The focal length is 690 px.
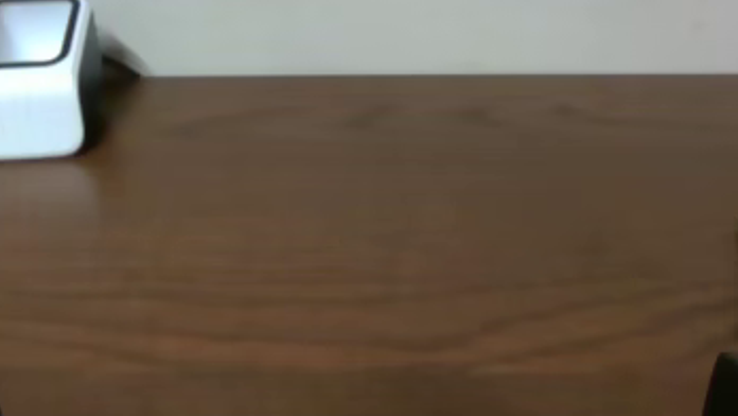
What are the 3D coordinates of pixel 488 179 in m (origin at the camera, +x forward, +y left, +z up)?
(0.468, -0.080, 0.020)

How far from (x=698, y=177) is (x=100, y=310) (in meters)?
0.389

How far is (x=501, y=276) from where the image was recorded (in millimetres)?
385

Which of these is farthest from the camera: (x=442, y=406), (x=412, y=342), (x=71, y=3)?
(x=71, y=3)

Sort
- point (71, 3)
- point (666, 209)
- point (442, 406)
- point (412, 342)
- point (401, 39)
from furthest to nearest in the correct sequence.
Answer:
point (401, 39) → point (71, 3) → point (666, 209) → point (412, 342) → point (442, 406)

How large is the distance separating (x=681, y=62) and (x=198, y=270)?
449mm

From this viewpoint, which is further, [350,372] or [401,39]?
[401,39]

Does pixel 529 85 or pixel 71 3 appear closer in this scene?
pixel 71 3

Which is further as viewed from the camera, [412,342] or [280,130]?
[280,130]

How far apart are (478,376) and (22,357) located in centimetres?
21.8

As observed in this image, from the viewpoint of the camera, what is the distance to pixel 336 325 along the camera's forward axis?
35.0 cm

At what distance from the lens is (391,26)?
0.558 metres

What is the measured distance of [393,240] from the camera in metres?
0.411

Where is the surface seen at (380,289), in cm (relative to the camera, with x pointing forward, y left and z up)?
(37.4, -0.6, -4.4)

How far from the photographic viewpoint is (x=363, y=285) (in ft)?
1.238

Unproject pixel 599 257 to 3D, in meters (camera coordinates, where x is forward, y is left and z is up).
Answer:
(0.401, -0.131, -0.028)

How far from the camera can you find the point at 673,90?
59.1cm

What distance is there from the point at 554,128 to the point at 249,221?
0.823 ft

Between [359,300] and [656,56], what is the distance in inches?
14.94

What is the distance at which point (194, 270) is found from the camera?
0.383 meters

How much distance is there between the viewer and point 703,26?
0.575 meters

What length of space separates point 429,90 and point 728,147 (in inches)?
9.08

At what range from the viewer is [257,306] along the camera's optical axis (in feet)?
1.184
